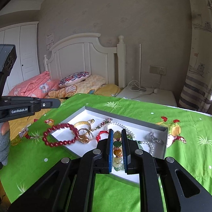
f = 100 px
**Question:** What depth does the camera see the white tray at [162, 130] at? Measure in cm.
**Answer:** 23.9 cm

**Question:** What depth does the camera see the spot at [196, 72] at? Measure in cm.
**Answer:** 46.7 cm

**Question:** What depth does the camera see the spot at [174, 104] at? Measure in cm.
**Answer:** 66.0 cm

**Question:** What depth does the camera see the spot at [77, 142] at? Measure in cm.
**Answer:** 25.2 cm

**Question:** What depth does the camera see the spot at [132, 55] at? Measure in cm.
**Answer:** 92.9 cm

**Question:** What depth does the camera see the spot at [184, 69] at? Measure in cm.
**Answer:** 72.1 cm

